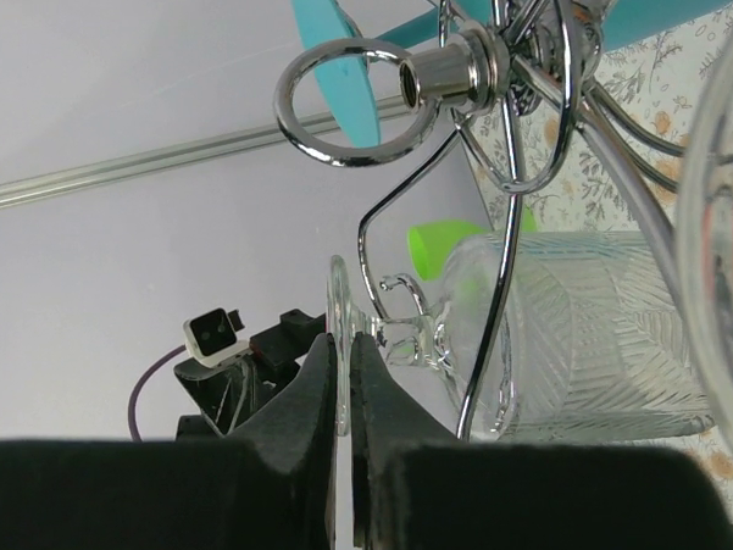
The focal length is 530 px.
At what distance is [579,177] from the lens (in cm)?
62.4

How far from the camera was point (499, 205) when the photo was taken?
2.776ft

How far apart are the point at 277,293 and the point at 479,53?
832mm

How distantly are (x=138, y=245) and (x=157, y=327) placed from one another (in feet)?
0.485

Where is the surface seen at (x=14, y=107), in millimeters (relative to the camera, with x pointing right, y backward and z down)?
(-479, -696, -227)

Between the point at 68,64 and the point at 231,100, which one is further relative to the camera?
the point at 231,100

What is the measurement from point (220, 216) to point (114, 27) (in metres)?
0.367

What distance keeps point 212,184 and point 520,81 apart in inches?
35.33

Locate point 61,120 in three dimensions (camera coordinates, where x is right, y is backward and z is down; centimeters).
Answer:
(-44.6, -75.2, -22.6)

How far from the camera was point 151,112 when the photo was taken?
2.639ft

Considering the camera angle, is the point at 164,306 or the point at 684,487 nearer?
the point at 684,487

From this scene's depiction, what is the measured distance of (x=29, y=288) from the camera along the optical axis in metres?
0.865

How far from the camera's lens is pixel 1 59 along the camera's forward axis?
2.009 ft

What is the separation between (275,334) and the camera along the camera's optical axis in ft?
1.734

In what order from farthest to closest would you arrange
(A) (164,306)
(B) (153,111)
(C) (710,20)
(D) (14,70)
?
1. (A) (164,306)
2. (B) (153,111)
3. (D) (14,70)
4. (C) (710,20)

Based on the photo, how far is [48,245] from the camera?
34.71 inches

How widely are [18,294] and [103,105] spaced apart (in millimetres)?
361

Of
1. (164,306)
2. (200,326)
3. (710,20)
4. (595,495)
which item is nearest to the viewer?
(595,495)

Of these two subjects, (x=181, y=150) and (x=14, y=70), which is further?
(x=181, y=150)

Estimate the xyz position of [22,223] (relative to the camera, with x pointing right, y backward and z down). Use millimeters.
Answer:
(-593, -883, -88)

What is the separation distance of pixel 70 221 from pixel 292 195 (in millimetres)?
387

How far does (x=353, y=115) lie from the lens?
0.214 metres

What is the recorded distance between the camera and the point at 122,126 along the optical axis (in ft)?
2.672
